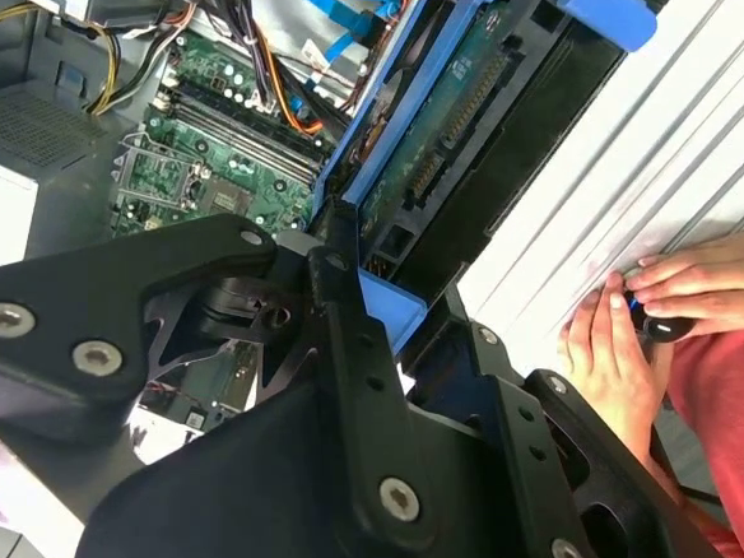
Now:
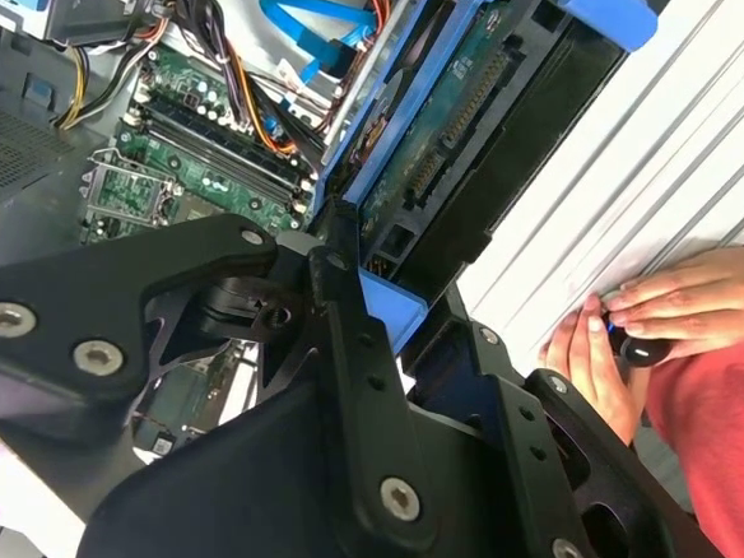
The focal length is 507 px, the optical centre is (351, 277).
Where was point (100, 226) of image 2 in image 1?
[130, 209]
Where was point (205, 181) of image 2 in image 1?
[232, 164]
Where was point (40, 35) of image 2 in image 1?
[81, 16]
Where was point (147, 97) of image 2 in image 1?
[175, 81]
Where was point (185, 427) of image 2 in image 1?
[215, 403]
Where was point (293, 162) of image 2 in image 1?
[318, 143]
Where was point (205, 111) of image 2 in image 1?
[232, 94]
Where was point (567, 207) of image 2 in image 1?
[588, 184]
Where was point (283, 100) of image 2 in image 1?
[308, 80]
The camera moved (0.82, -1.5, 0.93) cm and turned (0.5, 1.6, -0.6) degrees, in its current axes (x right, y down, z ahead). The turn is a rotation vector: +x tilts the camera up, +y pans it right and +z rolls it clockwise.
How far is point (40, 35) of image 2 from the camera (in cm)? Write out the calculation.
Same point in image 1: (81, 16)
Lens distortion: small
Without the rotation = (81, 16) rotated by (-0.5, -1.6, 0.6) degrees = (67, 15)
Disparity in x = 67 - 40 = 27 px
Pixels from centre = 67 - 351 = -284 px
Depth = (focal length * move right - pixels from centre * move ahead) / disparity = (507 * 0.82 - (-284) * 0.93) / 27 = (415.74 - (-264.12)) / 27 = 679.86 / 27 = 25.2 cm
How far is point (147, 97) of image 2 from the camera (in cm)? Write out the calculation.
Same point in image 1: (175, 81)
Lens distortion: small
Without the rotation = (175, 81) rotated by (-0.5, -1.6, 0.6) degrees = (162, 82)
Disparity in x = 162 - 147 = 15 px
Pixels from centre = 162 - 351 = -189 px
Depth = (focal length * move right - pixels from centre * move ahead) / disparity = (507 * 0.82 - (-189) * 0.93) / 15 = (415.74 - (-175.77)) / 15 = 591.51 / 15 = 39.4 cm
